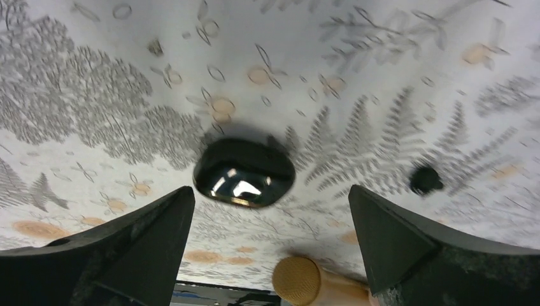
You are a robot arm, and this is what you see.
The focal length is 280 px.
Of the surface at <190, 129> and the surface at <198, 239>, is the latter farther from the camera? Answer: yes
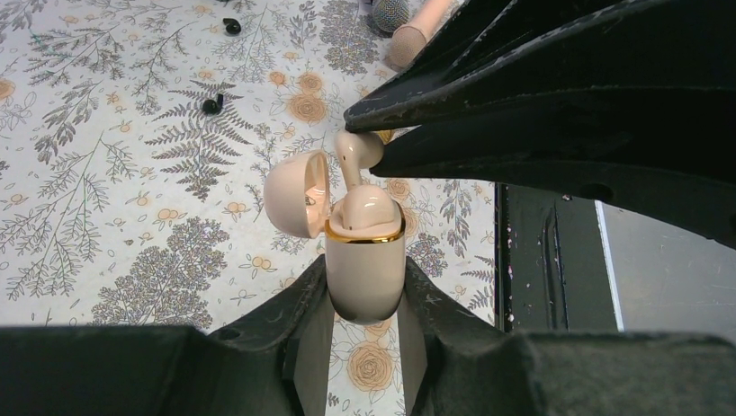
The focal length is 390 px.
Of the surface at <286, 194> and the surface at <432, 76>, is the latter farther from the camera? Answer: yes
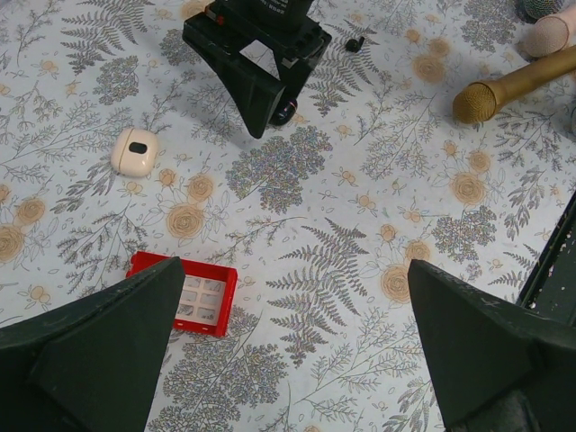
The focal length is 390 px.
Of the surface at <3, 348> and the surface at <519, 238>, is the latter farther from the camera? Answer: yes
